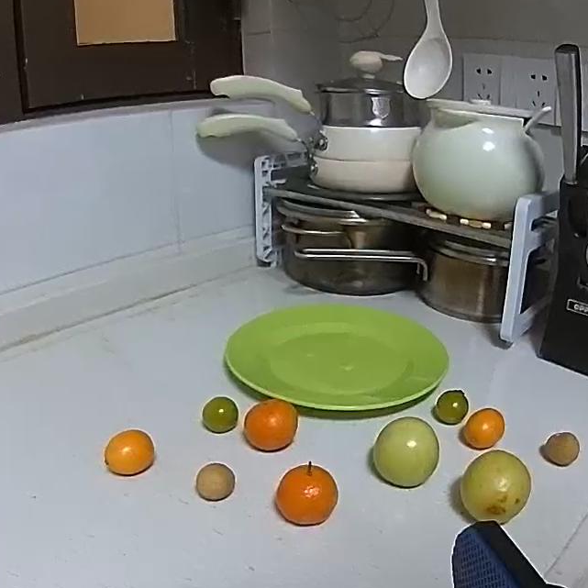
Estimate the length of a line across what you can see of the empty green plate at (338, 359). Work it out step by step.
Actual size ≈ 21.8 cm
Opposite edges: (223, 356), (448, 363)
Size in pixels = √((448 − 223)² + (363 − 356)²) = 225 px
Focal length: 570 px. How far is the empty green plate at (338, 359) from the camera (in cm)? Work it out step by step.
Distance from the camera = focal length × actual size / size in pixels = 570 × 21.8 / 225 = 55.2 cm
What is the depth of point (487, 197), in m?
0.528
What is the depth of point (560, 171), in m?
0.616
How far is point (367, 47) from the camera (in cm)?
69.0
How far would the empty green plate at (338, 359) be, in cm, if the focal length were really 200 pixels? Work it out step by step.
Distance from the camera = focal length × actual size / size in pixels = 200 × 21.8 / 225 = 19.4 cm
